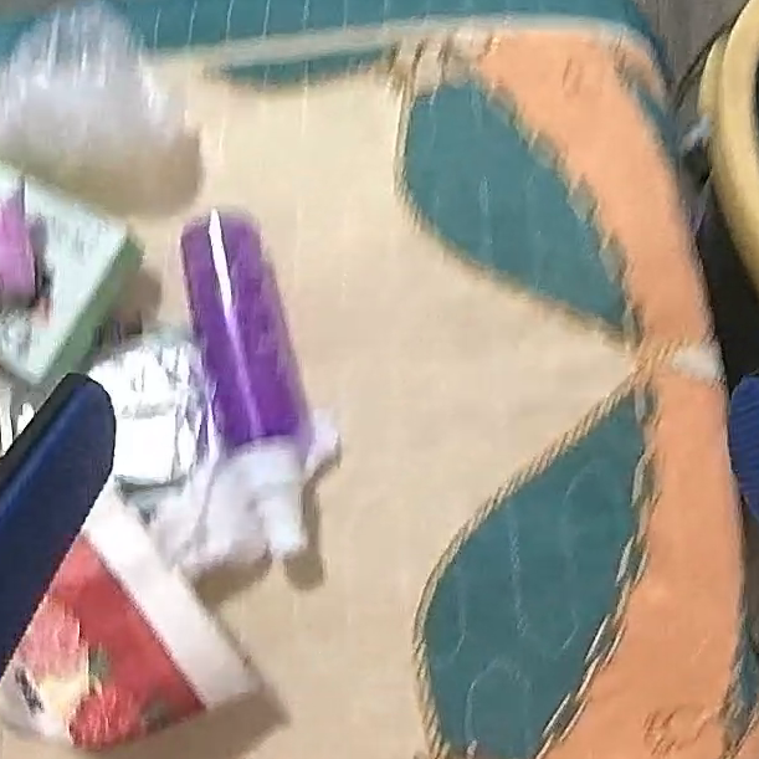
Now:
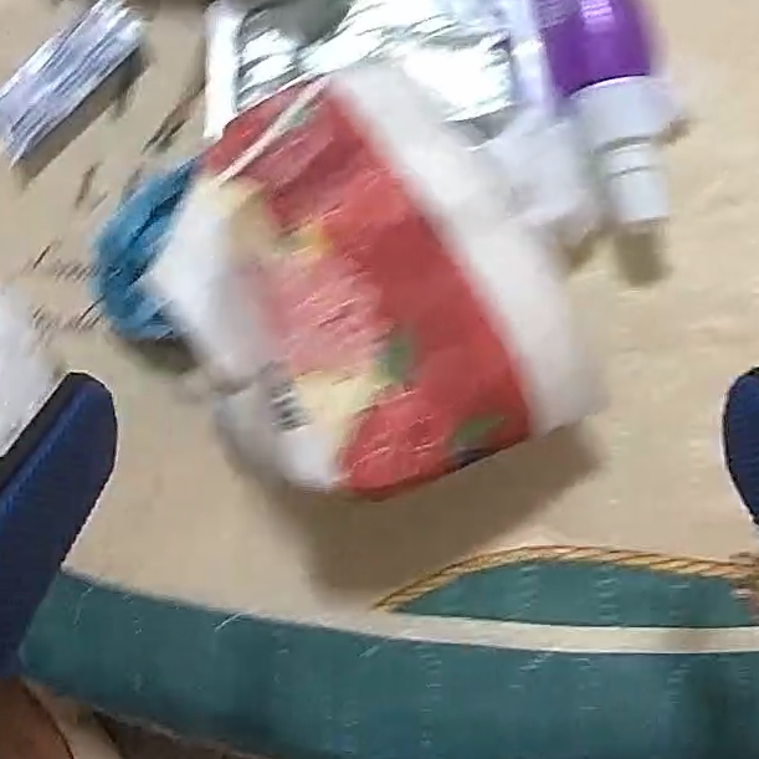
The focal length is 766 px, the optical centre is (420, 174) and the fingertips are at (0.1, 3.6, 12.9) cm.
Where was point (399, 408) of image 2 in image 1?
[100, 698]
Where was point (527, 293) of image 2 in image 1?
[180, 621]
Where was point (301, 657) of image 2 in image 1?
out of view
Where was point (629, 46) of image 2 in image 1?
[271, 411]
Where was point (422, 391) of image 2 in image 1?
[114, 688]
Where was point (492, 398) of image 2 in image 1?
[164, 689]
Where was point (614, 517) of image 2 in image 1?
[305, 754]
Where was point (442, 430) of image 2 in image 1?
[131, 712]
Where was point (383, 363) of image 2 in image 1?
[88, 670]
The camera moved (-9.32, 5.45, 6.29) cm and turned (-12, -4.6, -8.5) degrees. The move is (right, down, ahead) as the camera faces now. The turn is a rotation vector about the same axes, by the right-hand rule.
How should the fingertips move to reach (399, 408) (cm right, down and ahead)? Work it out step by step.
Same point in image 1: (100, 698)
Lens distortion: too large to triangulate
Estimated depth ≈ 14.6 cm
Right of the camera = (x - centre x) · depth / focal length = (399 - 420) · 14.6 / 766 = -0.4 cm
Down from the camera = (y - centre y) · depth / focal length = (408 - 174) · 14.6 / 766 = 4.5 cm
From the fingertips = (right, down, depth) - fingertips = (-0.4, 4.5, 14.6) - (0.1, 3.6, 12.9) = (-0.5, 0.9, 1.7) cm
Would closing now pinch that exact spot? maybe
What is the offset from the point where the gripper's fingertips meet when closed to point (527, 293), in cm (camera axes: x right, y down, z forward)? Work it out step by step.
Same point in image 1: (180, 621)
Lens distortion: too large to triangulate
Estimated depth ≈ 15.9 cm
Right of the camera = (x - centre x) · depth / focal length = (527 - 420) · 15.9 / 766 = 2.2 cm
Down from the camera = (y - centre y) · depth / focal length = (293 - 174) · 15.9 / 766 = 2.5 cm
From the fingertips = (right, down, depth) - fingertips = (2.2, 2.5, 15.9) - (0.1, 3.6, 12.9) = (2.1, -1.1, 3.0) cm
Would closing now pinch that exact spot? no
